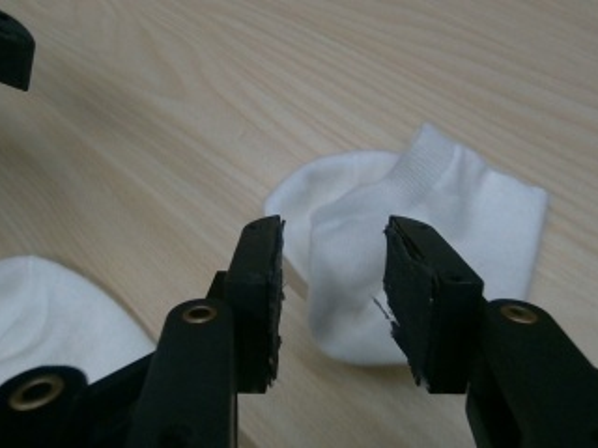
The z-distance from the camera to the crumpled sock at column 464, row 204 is 152 mm.
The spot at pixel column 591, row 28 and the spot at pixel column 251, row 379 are 258 mm apart.
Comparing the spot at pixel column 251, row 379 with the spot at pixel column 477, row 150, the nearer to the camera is the spot at pixel column 251, row 379.
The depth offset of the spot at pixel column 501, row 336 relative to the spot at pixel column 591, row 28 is -157 mm.
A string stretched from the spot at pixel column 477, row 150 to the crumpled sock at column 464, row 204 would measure 46 mm.
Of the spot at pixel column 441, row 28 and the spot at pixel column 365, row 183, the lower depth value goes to the spot at pixel column 365, row 183.
